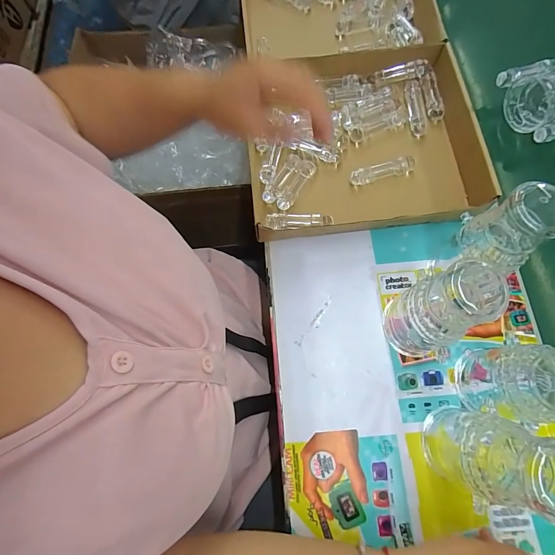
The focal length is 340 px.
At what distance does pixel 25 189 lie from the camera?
0.217m

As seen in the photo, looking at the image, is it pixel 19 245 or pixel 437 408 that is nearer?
pixel 19 245

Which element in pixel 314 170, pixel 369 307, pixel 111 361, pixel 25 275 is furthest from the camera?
pixel 314 170

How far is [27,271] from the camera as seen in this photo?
20.3 centimetres

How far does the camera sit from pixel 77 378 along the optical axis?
20.9 centimetres

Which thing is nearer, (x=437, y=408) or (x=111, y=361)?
(x=111, y=361)

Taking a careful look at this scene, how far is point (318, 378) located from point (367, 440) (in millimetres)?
89

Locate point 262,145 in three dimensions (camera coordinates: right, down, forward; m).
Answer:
(-0.023, -0.203, 0.523)

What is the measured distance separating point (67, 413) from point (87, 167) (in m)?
0.178

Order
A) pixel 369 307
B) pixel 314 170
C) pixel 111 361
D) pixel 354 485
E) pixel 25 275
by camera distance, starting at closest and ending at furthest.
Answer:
pixel 25 275 → pixel 111 361 → pixel 354 485 → pixel 369 307 → pixel 314 170

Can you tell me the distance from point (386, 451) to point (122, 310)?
1.101 feet

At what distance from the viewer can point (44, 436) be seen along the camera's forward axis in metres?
0.184

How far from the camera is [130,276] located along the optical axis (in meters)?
0.257

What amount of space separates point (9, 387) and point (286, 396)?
0.973 feet

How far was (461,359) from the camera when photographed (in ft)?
1.393

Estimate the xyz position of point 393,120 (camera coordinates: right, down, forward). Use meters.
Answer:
(0.178, -0.241, 0.518)

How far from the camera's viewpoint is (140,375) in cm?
23.4

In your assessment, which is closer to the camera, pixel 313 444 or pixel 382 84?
pixel 313 444

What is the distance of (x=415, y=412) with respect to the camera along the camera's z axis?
40.9cm

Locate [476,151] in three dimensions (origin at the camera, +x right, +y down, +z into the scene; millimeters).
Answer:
(332, -209, 565)

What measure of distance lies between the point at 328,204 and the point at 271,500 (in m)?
0.444

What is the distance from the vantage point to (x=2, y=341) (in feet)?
0.617

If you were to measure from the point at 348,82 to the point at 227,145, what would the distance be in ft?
0.931
